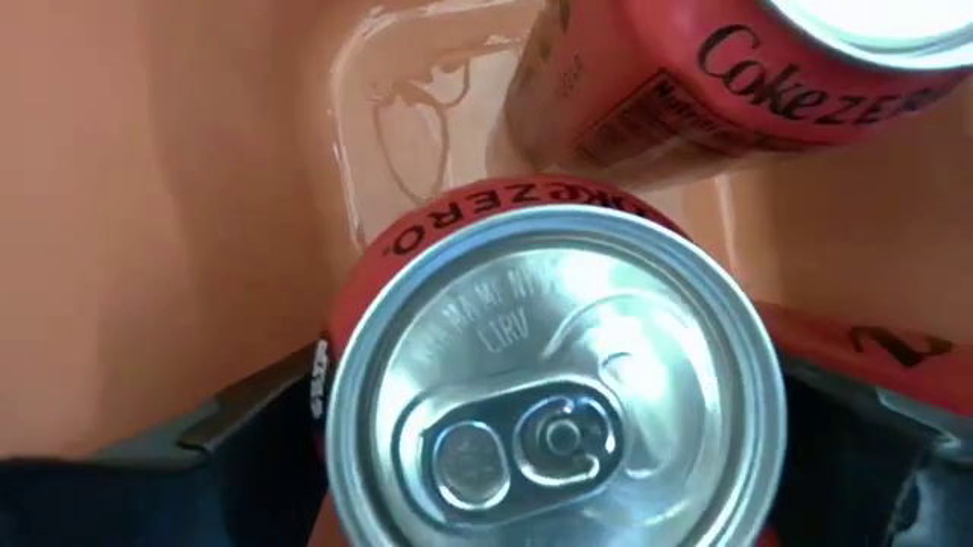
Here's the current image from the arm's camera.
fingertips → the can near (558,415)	4.2 cm
